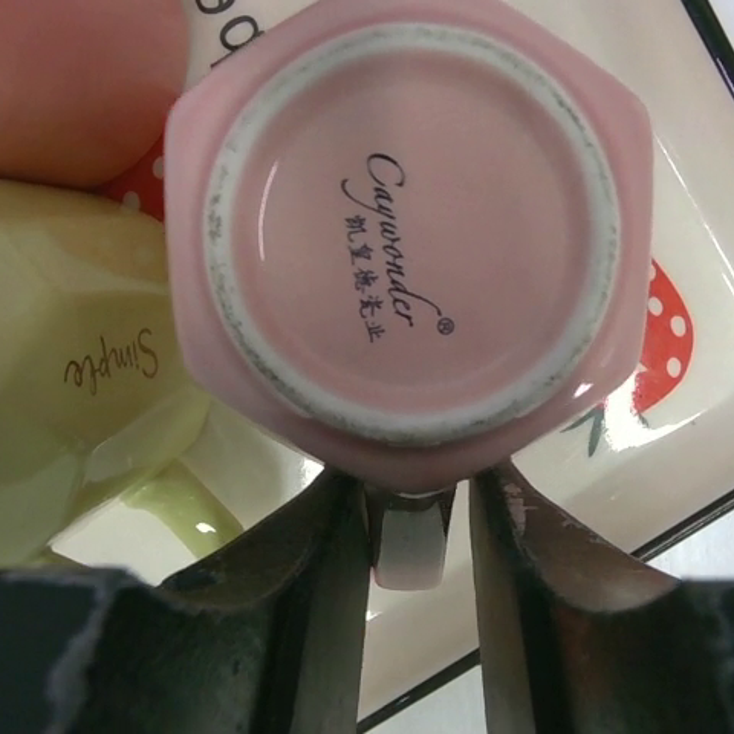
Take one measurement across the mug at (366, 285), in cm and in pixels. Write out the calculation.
True size ≈ 6.9 cm
Edge pixels: (233, 407), (603, 72)
Apparent size = √((603 − 233)² + (407 − 72)²) = 499 px
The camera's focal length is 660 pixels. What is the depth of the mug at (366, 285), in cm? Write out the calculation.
Depth = focal length × true size ÷ apparent size = 660 × 6.9 ÷ 499 = 9.1 cm
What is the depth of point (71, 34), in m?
0.134
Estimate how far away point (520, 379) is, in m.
0.087
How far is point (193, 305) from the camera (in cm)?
8.8
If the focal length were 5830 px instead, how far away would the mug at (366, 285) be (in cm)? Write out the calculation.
Depth = focal length × true size ÷ apparent size = 5830 × 6.9 ÷ 499 = 80.6 cm
